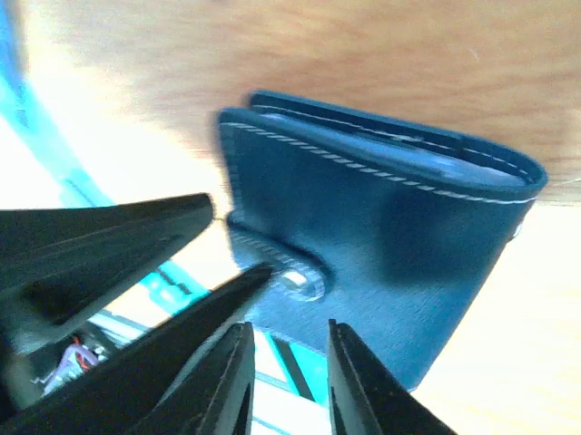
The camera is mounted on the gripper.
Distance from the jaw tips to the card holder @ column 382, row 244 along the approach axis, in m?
0.008 meters.
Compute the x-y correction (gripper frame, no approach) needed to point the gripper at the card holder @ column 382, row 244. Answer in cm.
2.4 centimeters to the right, 2.5 centimeters up.
